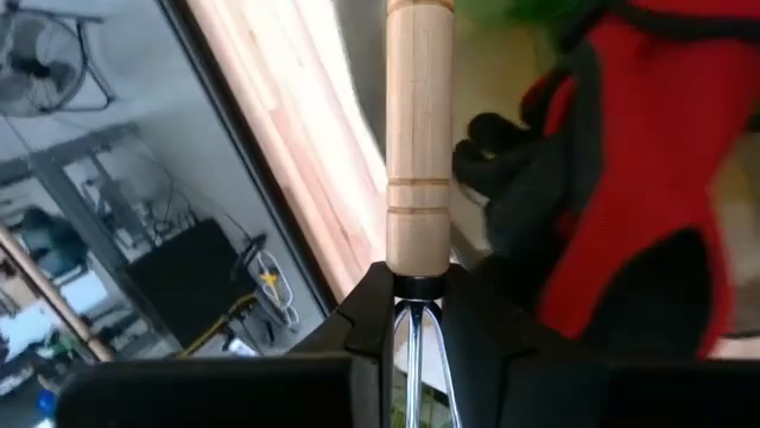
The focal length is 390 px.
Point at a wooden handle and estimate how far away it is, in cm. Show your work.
Position in the image: (412, 51)
Edges: (386, 137), (451, 138)
Size in pixels = √((451 − 386)² + (138 − 137)²) = 65 px
Physical size ≈ 1.5 cm
Depth = focal length × physical size ÷ size in pixels = 390 × 1.5 ÷ 65 = 9.0 cm
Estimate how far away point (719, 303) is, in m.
0.095
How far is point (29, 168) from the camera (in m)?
1.938
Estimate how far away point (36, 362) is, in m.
2.204
